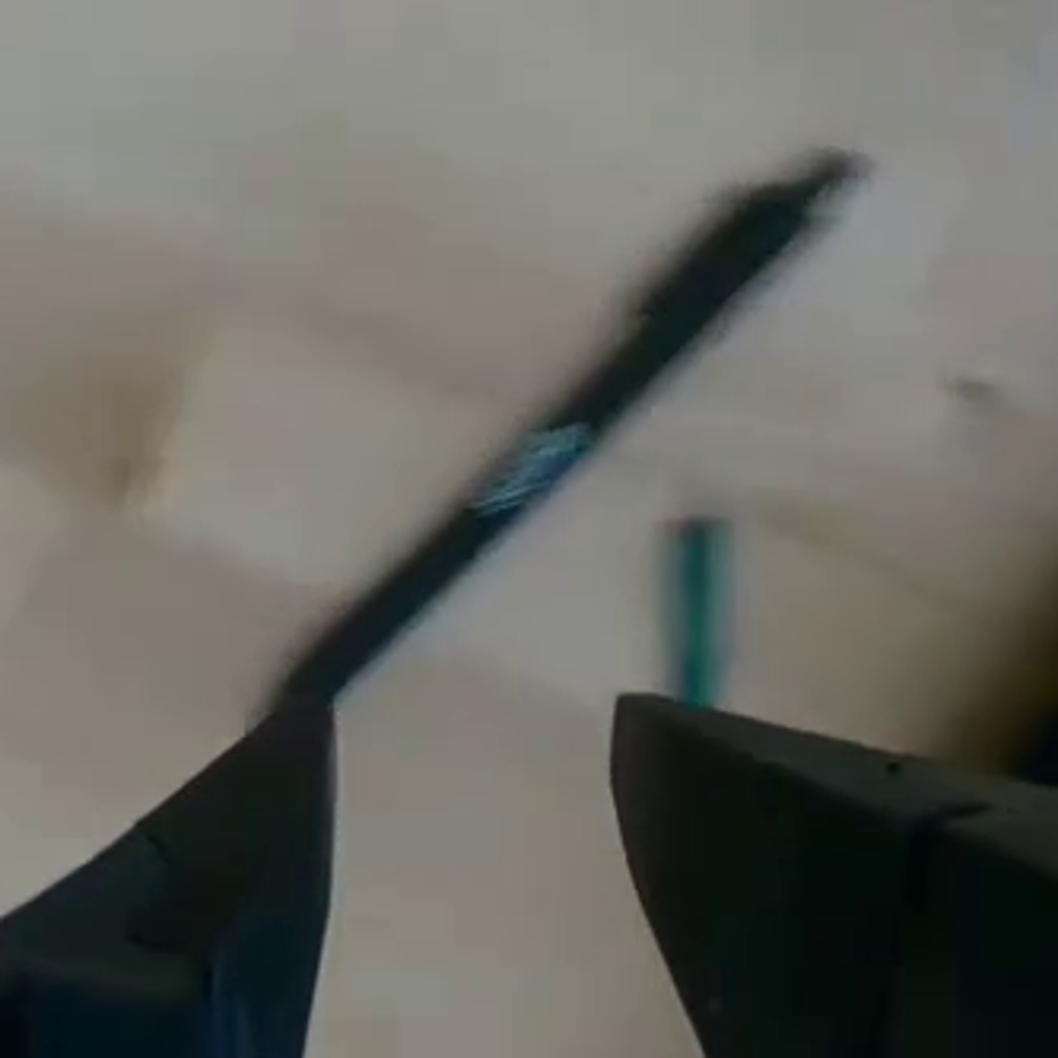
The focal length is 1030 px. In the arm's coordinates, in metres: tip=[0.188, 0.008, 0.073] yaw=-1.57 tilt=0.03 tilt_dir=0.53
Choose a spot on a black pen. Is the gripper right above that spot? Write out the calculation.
Black pen: pixel (557, 443)
Spot straight below the gripper: (466, 513)
Error right in the picture ≈ 0.016 m
Error up in the picture ≈ 0.013 m
Picture right, in the arm's axes = (cos(yaw), sin(yaw)) = (cos(-1.57), sin(-1.57)) = (0.001, -1.000)
Picture up, in the arm's axes = (-sin(yaw), cos(yaw)) = (1.000, 0.001)
Move = error right * picture right + error up * picture up = 0.016 * (0.001, -1.000) + 0.013 * (1.000, 0.001) = (0.013, -0.016) m
Goal = tip + move = (0.188, 0.008) + (0.013, -0.016) = (0.201, -0.008) m
Length of the move = sqrt(0.013^2 + (-0.016)^2) = 0.021 m
Lined up (within 0.02 m)? 0.021 >= 0.02, so no
